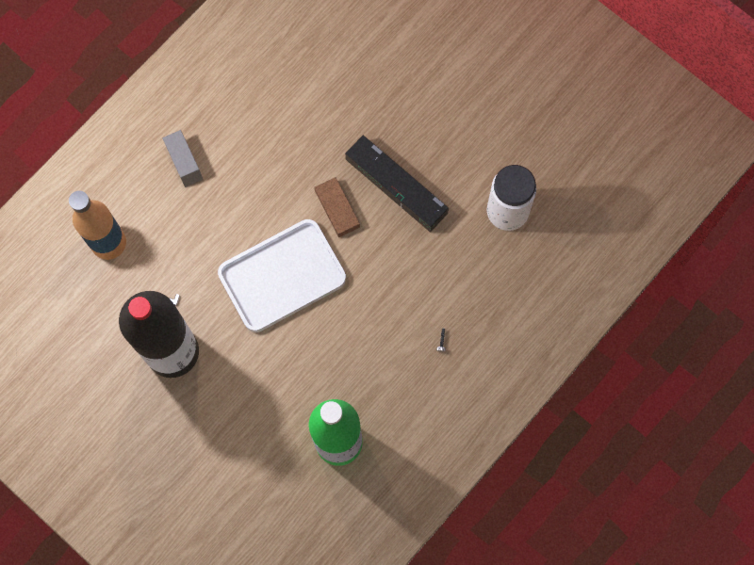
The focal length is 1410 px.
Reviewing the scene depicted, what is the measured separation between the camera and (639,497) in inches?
120.11

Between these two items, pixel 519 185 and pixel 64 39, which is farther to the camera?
pixel 64 39

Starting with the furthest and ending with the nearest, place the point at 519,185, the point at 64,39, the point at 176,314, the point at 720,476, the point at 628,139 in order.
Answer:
the point at 64,39 → the point at 720,476 → the point at 628,139 → the point at 519,185 → the point at 176,314

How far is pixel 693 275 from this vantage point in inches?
124.92

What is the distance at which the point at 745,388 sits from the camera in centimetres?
310.8

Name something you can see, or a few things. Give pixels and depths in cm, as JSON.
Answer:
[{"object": "tray", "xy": [282, 275], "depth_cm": 233.7}, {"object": "bottle", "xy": [97, 226], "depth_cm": 220.2}]

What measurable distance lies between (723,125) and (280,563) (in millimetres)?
1039

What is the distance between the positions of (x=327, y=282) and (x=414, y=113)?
1.090 feet

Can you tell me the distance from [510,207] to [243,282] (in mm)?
458

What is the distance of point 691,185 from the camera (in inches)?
93.39

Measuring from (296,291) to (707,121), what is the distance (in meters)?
0.76

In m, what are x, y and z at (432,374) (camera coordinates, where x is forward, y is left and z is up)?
(2.296, -0.090, -0.149)

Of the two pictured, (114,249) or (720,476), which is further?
(720,476)

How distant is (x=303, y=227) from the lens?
2.36m

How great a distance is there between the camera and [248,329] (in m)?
2.31

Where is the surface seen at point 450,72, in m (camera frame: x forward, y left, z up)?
(2.427, -0.125, 0.360)

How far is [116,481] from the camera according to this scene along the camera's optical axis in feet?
7.41

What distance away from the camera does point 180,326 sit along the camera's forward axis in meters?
2.11
